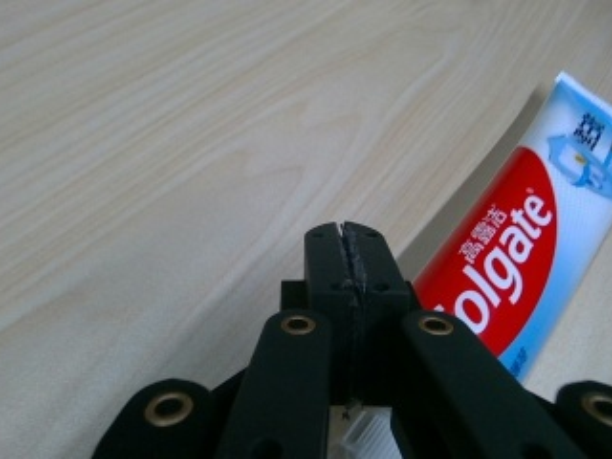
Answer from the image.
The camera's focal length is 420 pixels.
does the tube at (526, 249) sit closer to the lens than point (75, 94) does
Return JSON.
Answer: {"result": true}
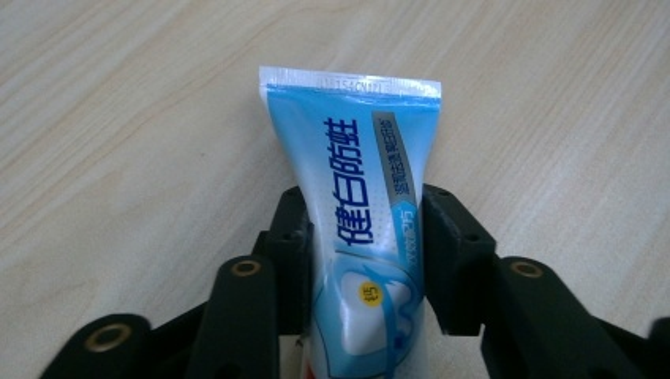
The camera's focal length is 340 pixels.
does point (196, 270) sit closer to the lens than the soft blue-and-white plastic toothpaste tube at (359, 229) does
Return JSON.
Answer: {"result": false}
